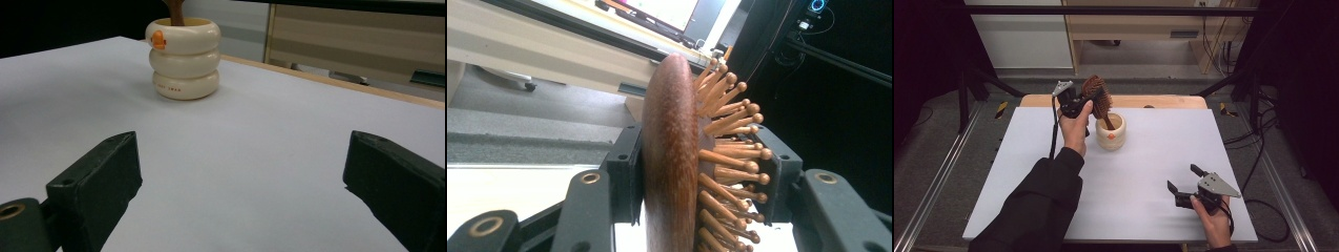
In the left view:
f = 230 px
The true width of the cup seen at (184, 58) is 97 mm.
The cup seen at (184, 58) appears at a camera distance of 297 mm.
